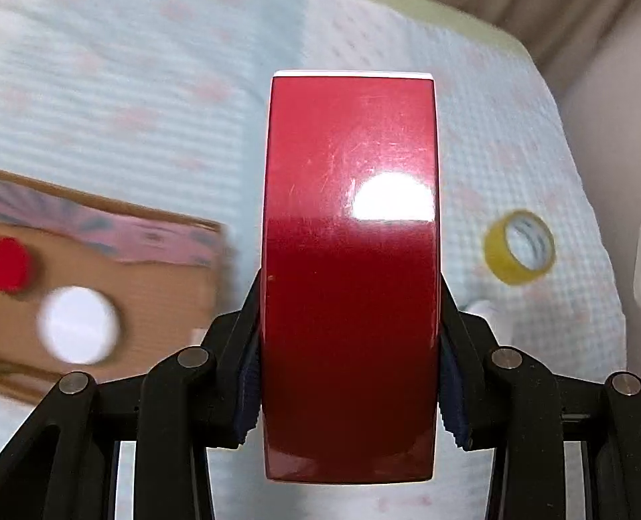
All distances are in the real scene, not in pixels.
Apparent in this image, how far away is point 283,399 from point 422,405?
0.110 ft

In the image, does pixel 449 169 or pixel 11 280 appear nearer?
pixel 11 280

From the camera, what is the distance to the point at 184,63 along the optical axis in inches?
19.51

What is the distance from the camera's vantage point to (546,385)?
0.227 ft

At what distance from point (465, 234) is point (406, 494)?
0.325m

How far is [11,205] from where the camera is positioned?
32.8 cm

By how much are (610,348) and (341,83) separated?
0.596 meters

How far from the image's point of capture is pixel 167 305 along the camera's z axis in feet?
1.256

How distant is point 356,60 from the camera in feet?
1.917

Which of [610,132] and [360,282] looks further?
[610,132]

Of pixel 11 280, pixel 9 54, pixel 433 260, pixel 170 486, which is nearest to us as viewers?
pixel 170 486

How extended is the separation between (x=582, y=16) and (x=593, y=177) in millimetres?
385

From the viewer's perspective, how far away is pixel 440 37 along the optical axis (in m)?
0.664

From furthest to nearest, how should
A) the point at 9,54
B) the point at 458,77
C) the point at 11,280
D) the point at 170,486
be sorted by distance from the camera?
1. the point at 458,77
2. the point at 9,54
3. the point at 11,280
4. the point at 170,486

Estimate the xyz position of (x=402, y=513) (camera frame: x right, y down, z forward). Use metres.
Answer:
(0.073, 0.255, 0.345)

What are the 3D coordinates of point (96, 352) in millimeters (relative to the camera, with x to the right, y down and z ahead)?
(-199, 90, 324)

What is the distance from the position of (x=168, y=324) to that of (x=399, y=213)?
334 millimetres

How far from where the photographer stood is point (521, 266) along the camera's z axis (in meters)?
0.486

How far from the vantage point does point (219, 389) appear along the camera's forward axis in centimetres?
8.0

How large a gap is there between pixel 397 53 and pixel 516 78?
10.92 inches

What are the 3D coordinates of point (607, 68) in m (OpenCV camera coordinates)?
(0.662, -0.413, 0.702)

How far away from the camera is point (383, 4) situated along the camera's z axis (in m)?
0.654

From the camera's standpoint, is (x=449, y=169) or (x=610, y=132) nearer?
(x=449, y=169)
